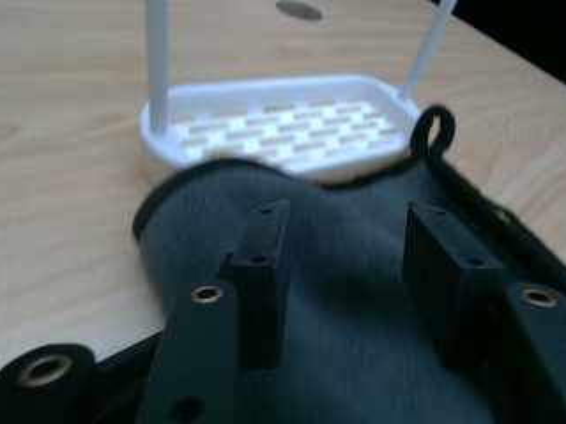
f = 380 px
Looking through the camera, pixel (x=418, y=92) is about 12 inches away.
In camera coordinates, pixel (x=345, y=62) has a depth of 13 inches.
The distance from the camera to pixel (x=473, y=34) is 18 inches.
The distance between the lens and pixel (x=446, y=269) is 3 inches.
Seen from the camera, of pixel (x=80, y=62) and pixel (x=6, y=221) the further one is pixel (x=80, y=62).
